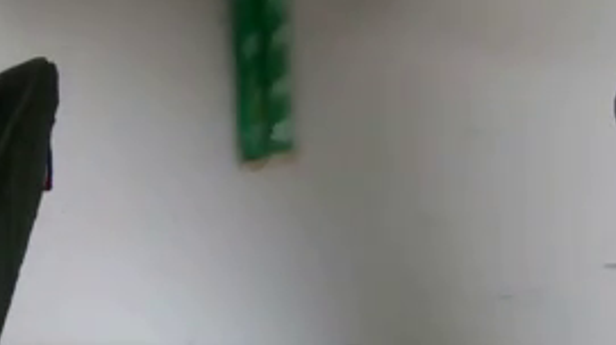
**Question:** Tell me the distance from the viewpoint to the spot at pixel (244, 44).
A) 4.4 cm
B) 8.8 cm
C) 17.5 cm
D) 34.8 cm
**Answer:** C

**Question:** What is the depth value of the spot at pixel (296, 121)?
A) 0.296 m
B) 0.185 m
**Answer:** B

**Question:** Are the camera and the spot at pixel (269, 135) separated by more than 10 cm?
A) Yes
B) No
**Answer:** A

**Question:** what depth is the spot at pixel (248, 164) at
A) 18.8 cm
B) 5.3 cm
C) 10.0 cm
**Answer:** A

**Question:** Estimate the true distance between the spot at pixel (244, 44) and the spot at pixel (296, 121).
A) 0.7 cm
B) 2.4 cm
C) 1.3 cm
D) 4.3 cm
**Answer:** B

